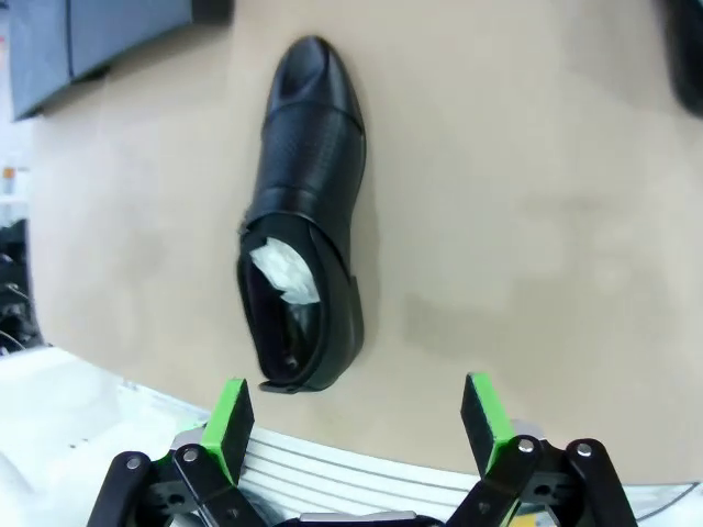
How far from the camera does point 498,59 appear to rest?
0.260 metres

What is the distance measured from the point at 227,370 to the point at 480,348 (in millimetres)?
251

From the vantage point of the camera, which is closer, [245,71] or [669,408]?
[669,408]

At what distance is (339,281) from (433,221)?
0.296 feet

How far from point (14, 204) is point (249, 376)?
2.754m

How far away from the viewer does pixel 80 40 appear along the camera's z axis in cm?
33.6

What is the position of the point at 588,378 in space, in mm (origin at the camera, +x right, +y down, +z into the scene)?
(185, 84, 266)

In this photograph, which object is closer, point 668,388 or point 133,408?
point 668,388

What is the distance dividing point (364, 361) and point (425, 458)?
0.347ft

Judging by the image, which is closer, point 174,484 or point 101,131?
point 174,484

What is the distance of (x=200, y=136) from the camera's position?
36.7 centimetres

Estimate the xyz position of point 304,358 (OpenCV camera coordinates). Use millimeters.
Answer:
(-32, 60, 270)

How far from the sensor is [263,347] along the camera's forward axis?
0.274 m

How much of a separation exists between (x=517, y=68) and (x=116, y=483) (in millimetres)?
328

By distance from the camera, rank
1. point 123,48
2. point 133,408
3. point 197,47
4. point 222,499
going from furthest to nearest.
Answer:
point 133,408
point 197,47
point 123,48
point 222,499

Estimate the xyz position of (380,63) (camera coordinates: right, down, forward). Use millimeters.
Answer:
(24, -168, 292)

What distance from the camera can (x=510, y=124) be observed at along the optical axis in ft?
0.870

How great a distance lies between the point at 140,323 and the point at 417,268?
34.2 cm

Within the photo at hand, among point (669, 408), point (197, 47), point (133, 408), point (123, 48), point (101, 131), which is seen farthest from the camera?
point (133, 408)

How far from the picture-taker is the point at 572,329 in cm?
26.8

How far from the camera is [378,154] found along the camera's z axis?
0.305 metres

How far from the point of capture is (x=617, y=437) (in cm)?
25.9

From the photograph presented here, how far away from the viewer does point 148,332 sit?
432mm
